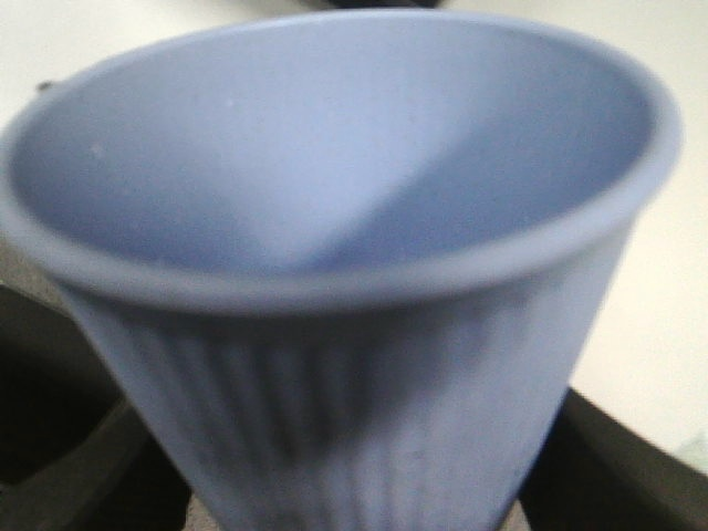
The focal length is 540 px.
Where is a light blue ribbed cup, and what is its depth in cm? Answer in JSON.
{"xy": [330, 235], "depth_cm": 12.7}
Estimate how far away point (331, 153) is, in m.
0.120
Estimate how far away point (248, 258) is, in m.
0.119
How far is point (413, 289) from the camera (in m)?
0.046
